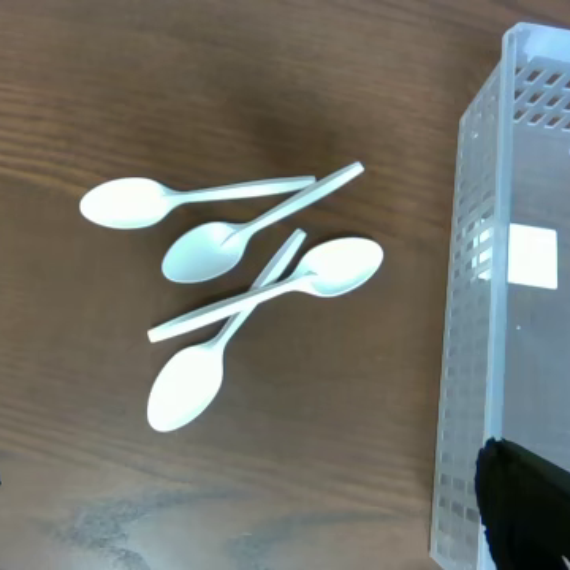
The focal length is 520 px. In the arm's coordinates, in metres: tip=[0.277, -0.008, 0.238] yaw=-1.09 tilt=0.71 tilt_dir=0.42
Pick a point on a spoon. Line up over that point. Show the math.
Spoon: pixel (341, 263)
Spot straight below the gripper: (203, 431)
Offset right in the image ≈ 0.092 m
Offset up in the image ≈ 0.114 m
Image right, in the arm's axes = (cos(yaw), sin(yaw)) = (cos(-1.09), sin(-1.09)) = (0.462, -0.887)
Image up, in the arm's axes = (-sin(yaw), cos(yaw)) = (0.887, 0.462)
Move = offset right × image right + offset up × image up = 0.092 × (0.462, -0.887) + 0.114 × (0.887, 0.462) = (0.144, -0.029) m
New position = tip + move = (0.277, -0.008) + (0.144, -0.029) = (0.421, -0.037) m
Length of the move = √(0.144² + (-0.029)²) = 0.147 m
Lined up already (within 0.02 m)? 0.147 ≥ 0.02, so no
